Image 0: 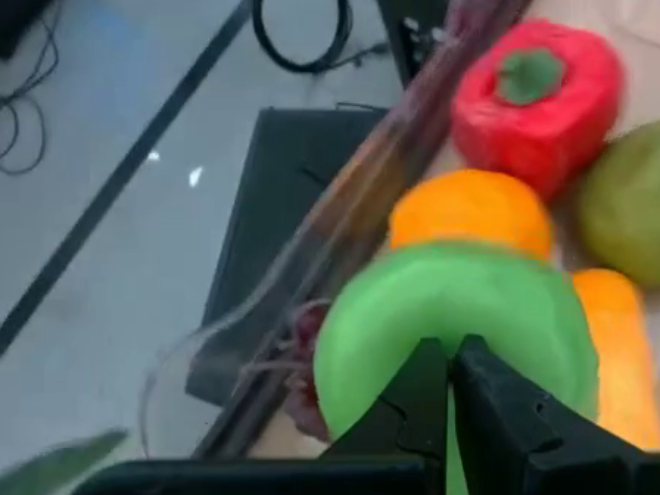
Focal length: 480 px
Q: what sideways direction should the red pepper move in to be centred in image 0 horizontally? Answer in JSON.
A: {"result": "left"}
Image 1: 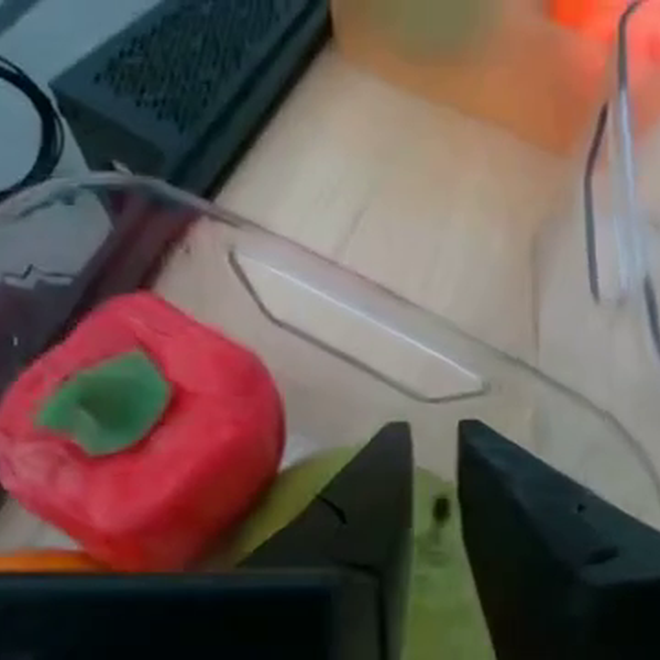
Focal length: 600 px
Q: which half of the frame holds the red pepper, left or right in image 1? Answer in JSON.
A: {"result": "left"}
